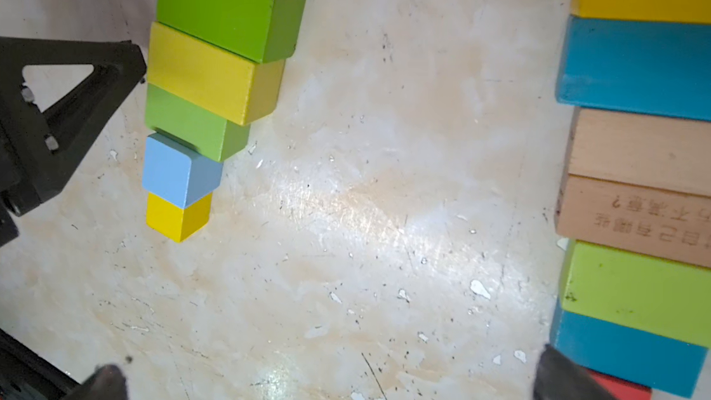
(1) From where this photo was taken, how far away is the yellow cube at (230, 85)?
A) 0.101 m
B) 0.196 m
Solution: B) 0.196 m
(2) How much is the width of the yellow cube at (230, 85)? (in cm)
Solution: 2.8 cm.
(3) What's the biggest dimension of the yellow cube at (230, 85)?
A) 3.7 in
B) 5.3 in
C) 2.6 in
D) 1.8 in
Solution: C) 2.6 in
